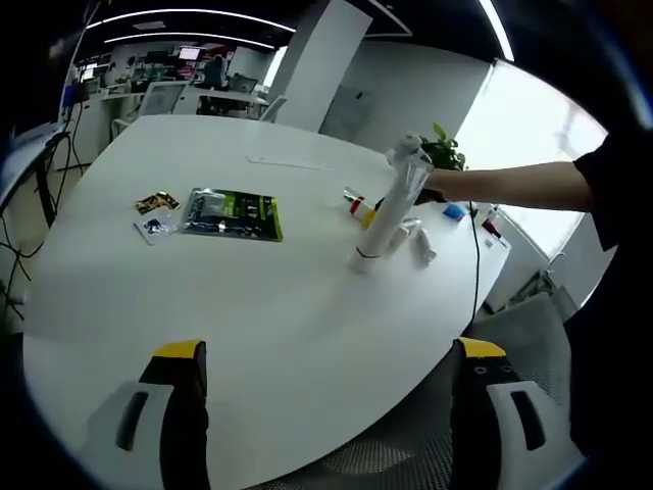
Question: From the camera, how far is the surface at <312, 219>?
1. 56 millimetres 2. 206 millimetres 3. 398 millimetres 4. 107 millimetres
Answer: 3.

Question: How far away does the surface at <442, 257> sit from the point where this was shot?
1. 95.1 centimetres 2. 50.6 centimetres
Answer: 2.

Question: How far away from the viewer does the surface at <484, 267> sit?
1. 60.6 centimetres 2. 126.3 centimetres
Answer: 1.

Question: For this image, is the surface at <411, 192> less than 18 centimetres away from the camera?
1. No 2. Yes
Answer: 1.

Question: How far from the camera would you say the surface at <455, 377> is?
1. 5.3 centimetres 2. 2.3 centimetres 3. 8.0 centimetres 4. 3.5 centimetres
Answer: 3.

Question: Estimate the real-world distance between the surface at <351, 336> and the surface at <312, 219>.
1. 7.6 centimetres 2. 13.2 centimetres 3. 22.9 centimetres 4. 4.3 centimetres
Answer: 3.

